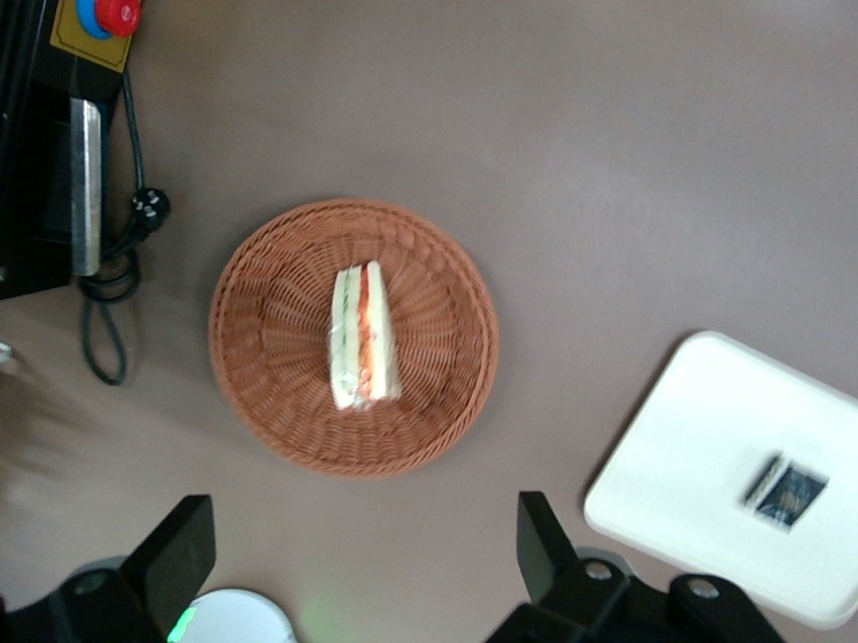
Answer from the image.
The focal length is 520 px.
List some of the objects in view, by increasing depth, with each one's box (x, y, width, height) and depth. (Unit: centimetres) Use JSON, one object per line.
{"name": "wrapped sandwich", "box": [330, 261, 71, 149], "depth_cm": 46.0}
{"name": "brown wicker basket", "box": [209, 200, 290, 277], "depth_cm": 56.6}
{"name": "white tray", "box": [585, 332, 273, 298], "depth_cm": 61.6}

